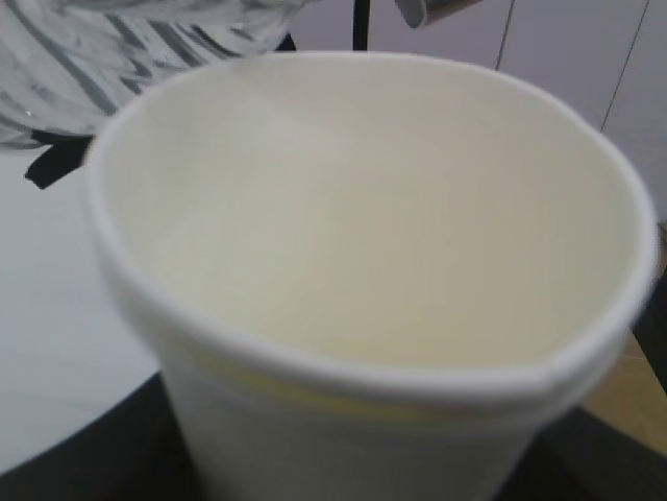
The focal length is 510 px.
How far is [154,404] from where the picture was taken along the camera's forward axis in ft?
0.24

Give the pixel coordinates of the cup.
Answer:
(366, 261)

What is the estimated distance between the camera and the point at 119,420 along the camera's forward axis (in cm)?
7.1
